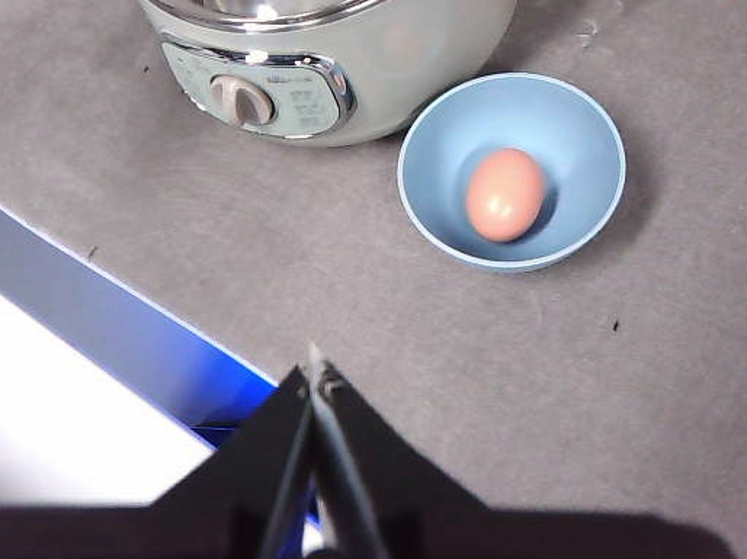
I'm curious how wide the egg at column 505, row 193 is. 43 mm
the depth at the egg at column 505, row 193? 374 mm
